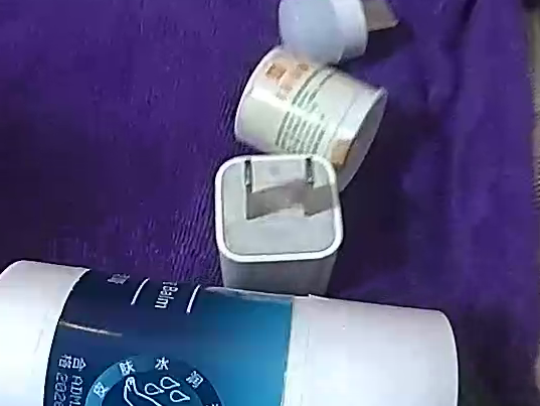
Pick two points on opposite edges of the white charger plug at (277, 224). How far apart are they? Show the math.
Actual span ≈ 2.8 cm
Opposite edges: (214, 224), (343, 224)
Span in pixels = 343 − 214 = 129 px
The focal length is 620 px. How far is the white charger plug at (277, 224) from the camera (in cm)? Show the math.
Depth = focal length × actual span ÷ span in pixels = 620 × 2.8 ÷ 129 = 13.5 cm
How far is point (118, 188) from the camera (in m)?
0.17
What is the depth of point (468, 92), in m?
0.16
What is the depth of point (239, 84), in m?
0.19
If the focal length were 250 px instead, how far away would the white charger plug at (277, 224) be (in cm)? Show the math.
Depth = focal length × actual span ÷ span in pixels = 250 × 2.8 ÷ 129 = 5.4 cm
